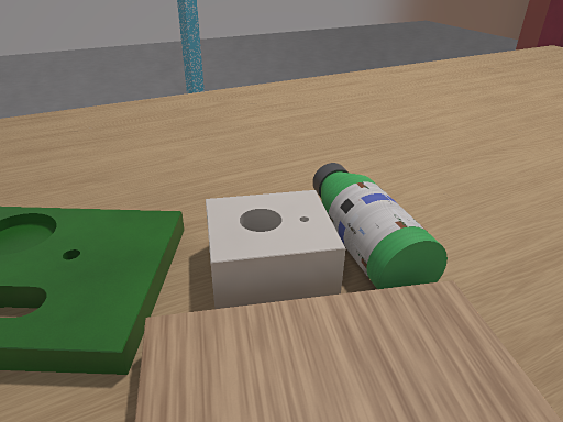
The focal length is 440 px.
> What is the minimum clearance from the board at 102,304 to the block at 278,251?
1 in
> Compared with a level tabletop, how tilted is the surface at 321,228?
0 degrees
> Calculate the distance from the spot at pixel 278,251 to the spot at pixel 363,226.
2 in
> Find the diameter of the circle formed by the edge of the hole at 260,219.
1 in
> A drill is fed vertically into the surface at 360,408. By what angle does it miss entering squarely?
0 degrees
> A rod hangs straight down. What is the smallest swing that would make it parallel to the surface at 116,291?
90 degrees
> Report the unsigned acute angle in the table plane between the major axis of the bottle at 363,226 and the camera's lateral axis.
72 degrees
